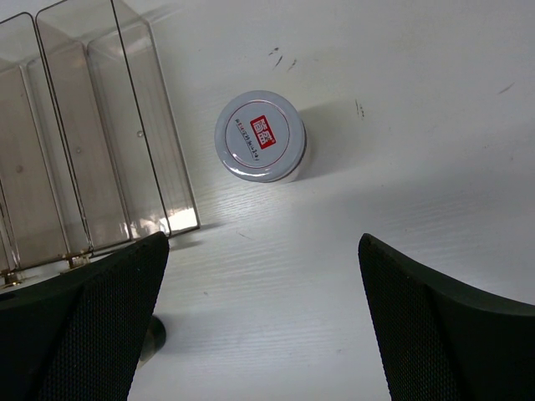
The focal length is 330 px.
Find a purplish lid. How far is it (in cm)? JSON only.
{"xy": [260, 136], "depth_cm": 21.8}
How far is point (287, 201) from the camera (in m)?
0.312
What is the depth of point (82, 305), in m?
0.084
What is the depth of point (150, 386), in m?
0.347
